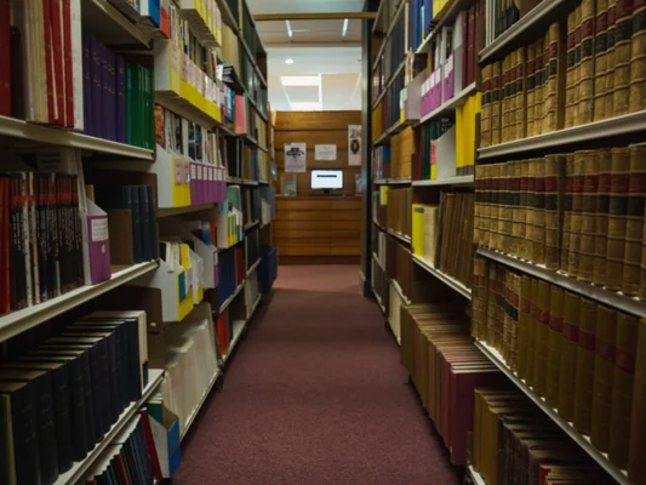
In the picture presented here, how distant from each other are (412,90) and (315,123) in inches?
212

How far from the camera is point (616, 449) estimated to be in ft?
3.31

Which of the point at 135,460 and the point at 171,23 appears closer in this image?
the point at 135,460

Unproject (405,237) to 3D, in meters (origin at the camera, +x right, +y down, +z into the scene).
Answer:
(0.50, -0.03, 3.34)

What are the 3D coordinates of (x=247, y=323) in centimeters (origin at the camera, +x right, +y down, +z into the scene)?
(-57, 61, 410)

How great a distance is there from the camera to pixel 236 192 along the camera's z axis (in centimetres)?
371

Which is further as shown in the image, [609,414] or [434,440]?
[434,440]

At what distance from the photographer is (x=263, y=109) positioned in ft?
17.8

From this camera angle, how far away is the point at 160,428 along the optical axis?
1.81 metres

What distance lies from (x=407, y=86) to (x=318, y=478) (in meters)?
1.99

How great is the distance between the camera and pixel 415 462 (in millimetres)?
2121

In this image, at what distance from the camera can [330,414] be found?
8.46 feet

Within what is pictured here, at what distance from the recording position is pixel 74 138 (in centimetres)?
127

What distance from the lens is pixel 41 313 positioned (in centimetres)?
111

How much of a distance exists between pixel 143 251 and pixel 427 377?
4.24ft

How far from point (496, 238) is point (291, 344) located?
7.71ft

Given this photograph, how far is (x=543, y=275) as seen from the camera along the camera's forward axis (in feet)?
4.37

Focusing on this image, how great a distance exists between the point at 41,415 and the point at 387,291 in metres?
3.21

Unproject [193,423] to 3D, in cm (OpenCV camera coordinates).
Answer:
(-58, 81, 244)

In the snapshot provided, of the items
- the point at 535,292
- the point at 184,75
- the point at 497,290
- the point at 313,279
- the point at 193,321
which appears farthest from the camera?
the point at 313,279

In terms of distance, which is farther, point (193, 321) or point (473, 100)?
point (193, 321)

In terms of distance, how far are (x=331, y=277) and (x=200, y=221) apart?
4.08m

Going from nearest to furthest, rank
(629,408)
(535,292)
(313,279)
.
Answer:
(629,408)
(535,292)
(313,279)
